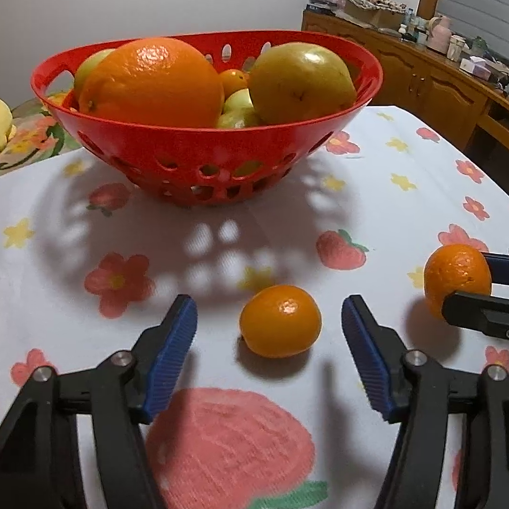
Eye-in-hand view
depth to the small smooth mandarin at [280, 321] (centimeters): 12.1
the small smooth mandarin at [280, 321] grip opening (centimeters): 3.7
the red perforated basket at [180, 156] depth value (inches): 4.7
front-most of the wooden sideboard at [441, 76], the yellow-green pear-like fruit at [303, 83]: yellow-green pear-like fruit
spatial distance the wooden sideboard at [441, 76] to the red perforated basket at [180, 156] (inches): 58.6
